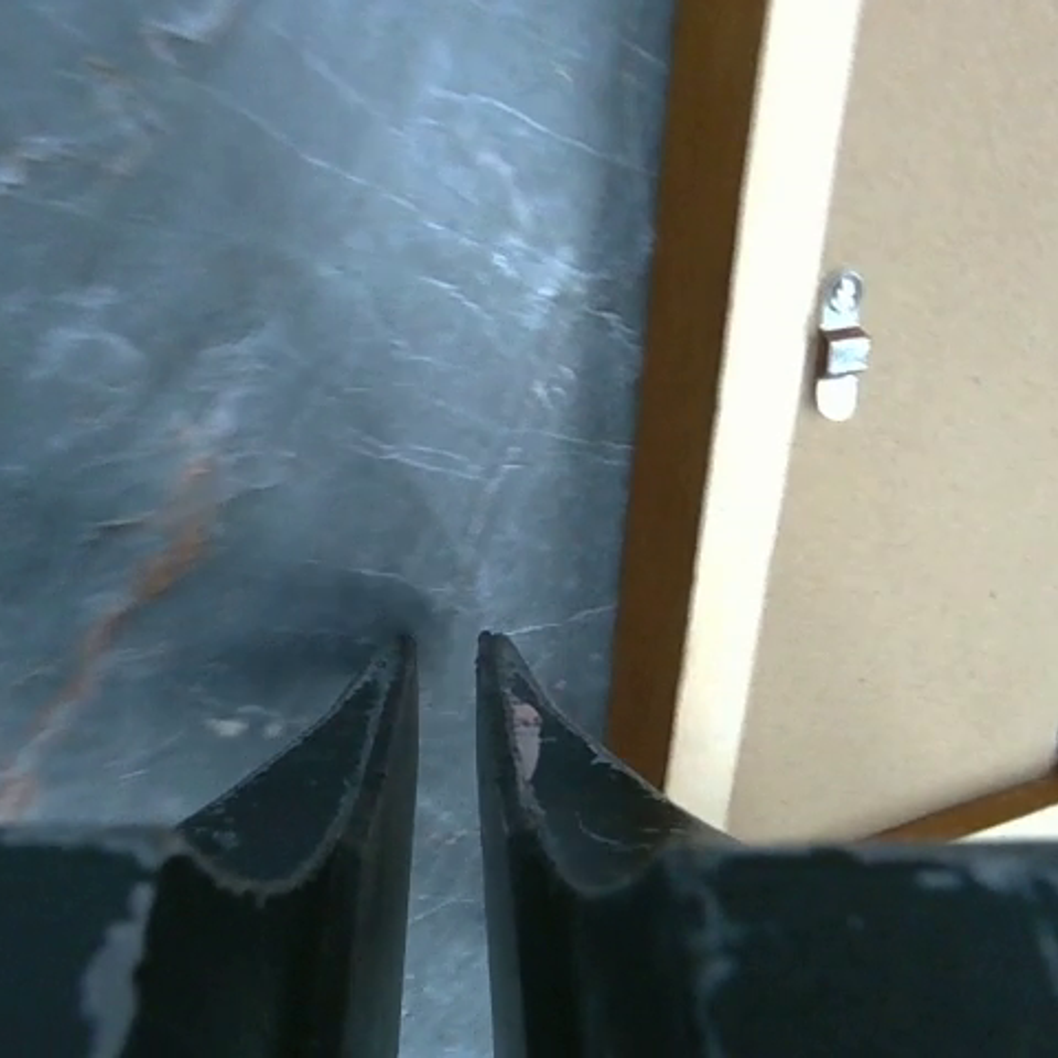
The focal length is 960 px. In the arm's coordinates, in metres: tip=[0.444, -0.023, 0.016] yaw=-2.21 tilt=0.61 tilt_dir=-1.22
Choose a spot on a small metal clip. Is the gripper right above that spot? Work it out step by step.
Small metal clip: pixel (840, 309)
Where the gripper would land: (431, 636)
Offset right in the image ≈ 0.065 m
Offset up in the image ≈ 0.050 m
Image right, in the arm's axes = (cos(yaw), sin(yaw)) = (cos(-2.21), sin(-2.21)) = (-0.597, -0.803)
Image up, in the arm's axes = (-sin(yaw), cos(yaw)) = (0.803, -0.597)
Move = offset right × image right + offset up × image up = 0.065 × (-0.597, -0.803) + 0.050 × (0.803, -0.597) = (0.001, -0.082) m
Goal = tip + move = (0.444, -0.023) + (0.001, -0.082) = (0.445, -0.105) m
Distance to move = √(0.001² + (-0.082)²) = 0.082 m
Lined up (within 0.02 m)? 0.082 ≥ 0.02, so no
